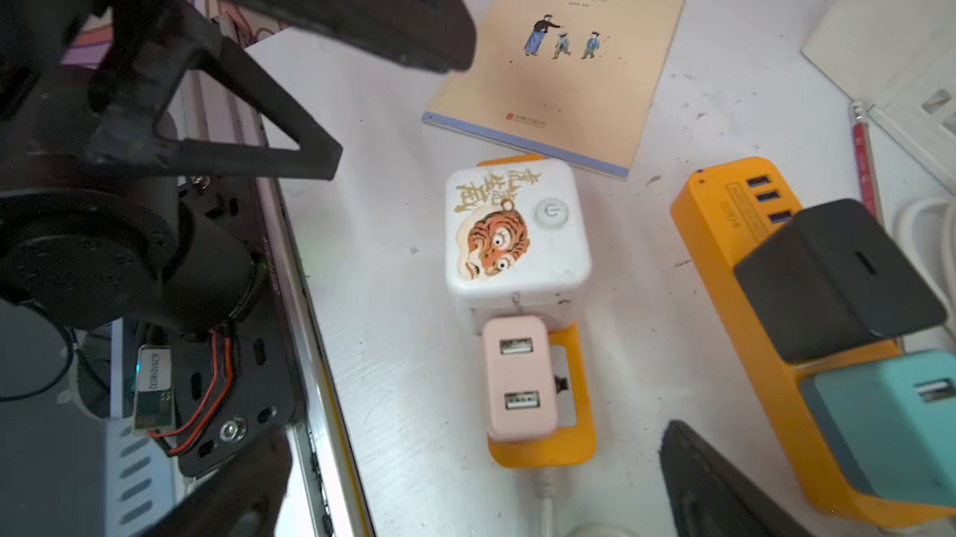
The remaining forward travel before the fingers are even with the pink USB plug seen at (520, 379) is 0.04 m.
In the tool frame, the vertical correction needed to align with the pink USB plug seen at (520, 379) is 0.02 m down.
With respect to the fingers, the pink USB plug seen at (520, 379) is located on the right.
